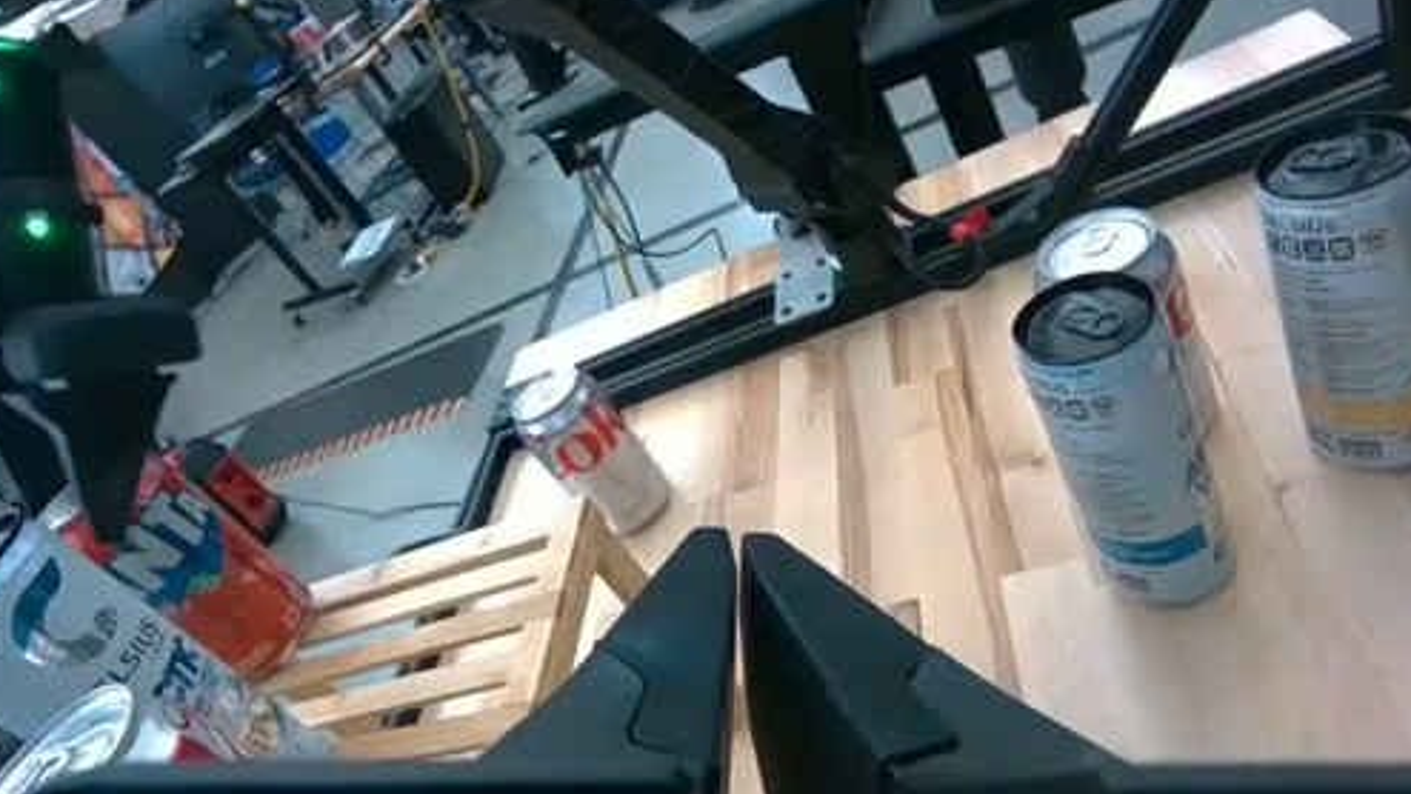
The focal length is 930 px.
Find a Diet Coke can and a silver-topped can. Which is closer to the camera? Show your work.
Diet Coke can: at (575, 432), depth ≈ 62.6 cm
Silver-topped can: at (1089, 329), depth ≈ 35.7 cm
Depths: 35.7 < 62.6
Answer: silver-topped can
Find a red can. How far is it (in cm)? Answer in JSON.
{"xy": [189, 558], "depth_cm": 43.1}
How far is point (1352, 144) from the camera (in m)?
0.36
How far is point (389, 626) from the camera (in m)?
0.44
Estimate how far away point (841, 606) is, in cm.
8.3
